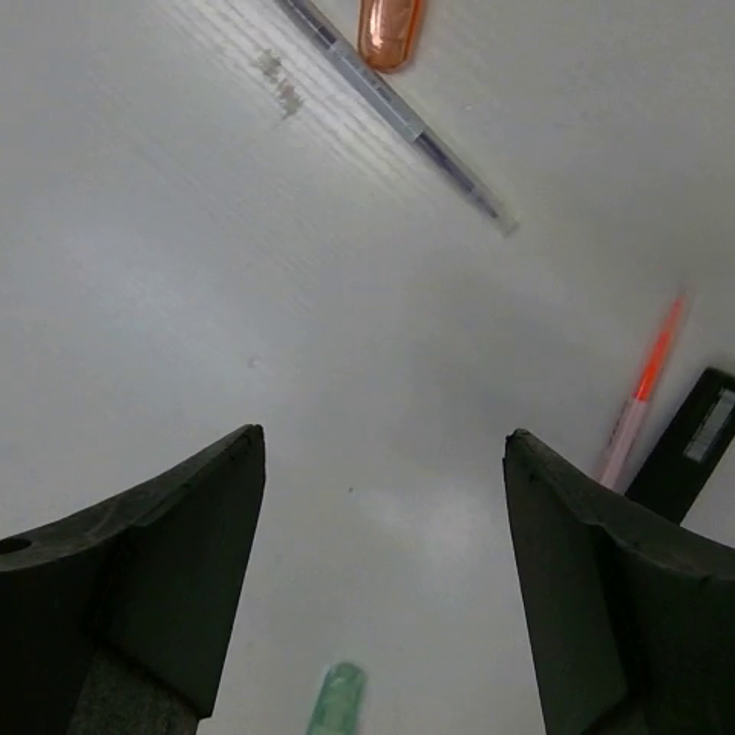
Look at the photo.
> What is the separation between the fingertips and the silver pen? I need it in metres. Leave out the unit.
0.158
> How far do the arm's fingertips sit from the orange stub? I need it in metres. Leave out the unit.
0.171
